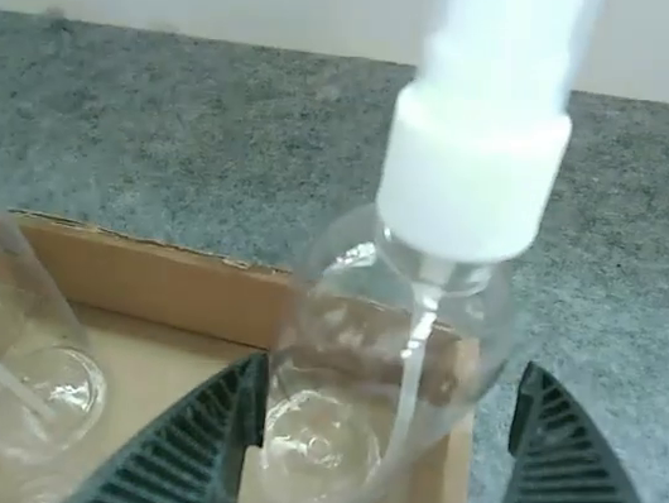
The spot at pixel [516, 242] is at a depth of 7.8 cm.
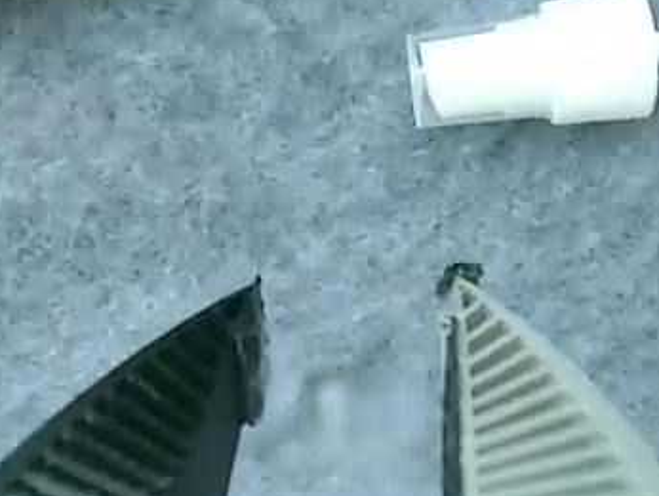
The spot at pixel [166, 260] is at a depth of 18.3 cm.
